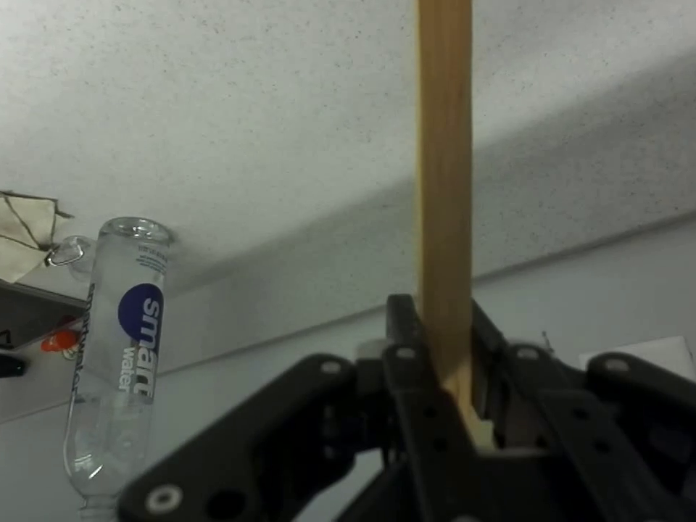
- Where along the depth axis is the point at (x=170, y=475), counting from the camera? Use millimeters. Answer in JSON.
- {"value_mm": 88}
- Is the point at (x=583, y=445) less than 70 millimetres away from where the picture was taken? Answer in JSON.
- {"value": false}
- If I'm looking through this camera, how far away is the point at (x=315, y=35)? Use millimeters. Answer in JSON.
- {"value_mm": 352}
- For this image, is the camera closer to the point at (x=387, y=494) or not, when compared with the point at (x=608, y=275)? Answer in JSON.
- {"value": true}
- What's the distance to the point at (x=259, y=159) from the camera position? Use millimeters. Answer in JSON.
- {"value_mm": 469}
